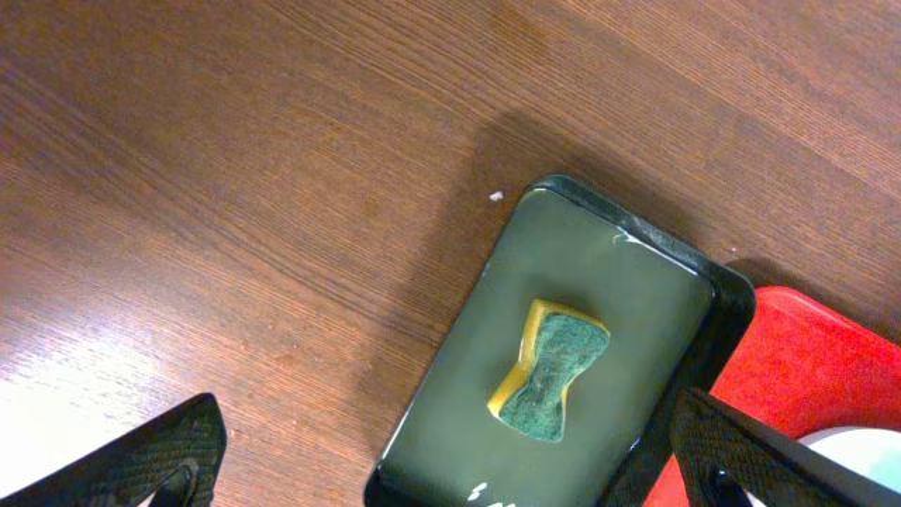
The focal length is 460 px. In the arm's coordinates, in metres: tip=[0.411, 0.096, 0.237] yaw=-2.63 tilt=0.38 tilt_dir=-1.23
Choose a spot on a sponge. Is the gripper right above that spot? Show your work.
Sponge: at (565, 337)
Going straight down, the gripper lands at: (427, 273)
Error right in the picture ≈ 0.096 m
Error up in the picture ≈ -0.043 m
Picture right, in the arm's axes = (cos(yaw), sin(yaw)) = (cos(-2.63), sin(-2.63)) = (-0.872, -0.490)
Picture up, in the arm's axes = (-sin(yaw), cos(yaw)) = (0.490, -0.872)
Move = error right × picture right + error up × picture up = 0.096 × (-0.872, -0.490) + (-0.043) × (0.490, -0.872) = (-0.105, -0.010) m
Target = tip + move = (0.411, 0.096) + (-0.105, -0.010) = (0.306, 0.086) m
Distance to move = √((-0.105)² + (-0.010)²) = 0.105 m
Lined up (within 0.02 m)? 0.105 ≥ 0.02, so no
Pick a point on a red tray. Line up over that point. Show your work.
Red tray: at (811, 373)
Going straight down, the gripper lands at: (427, 273)
Error right in the picture ≈ 0.313 m
Error up in the picture ≈ -0.083 m
Picture right, in the arm's axes = (cos(yaw), sin(yaw)) = (cos(-2.63), sin(-2.63)) = (-0.872, -0.490)
Picture up, in the arm's axes = (-sin(yaw), cos(yaw)) = (0.490, -0.872)
Move = error right × picture right + error up × picture up = 0.313 × (-0.872, -0.490) + (-0.083) × (0.490, -0.872) = (-0.314, -0.081) m
Target = tip + move = (0.411, 0.096) + (-0.314, -0.081) = (0.097, 0.015) m
Distance to move = √((-0.314)² + (-0.081)²) = 0.324 m
Lined up already (within 0.02 m)? 0.324 ≥ 0.02, so no
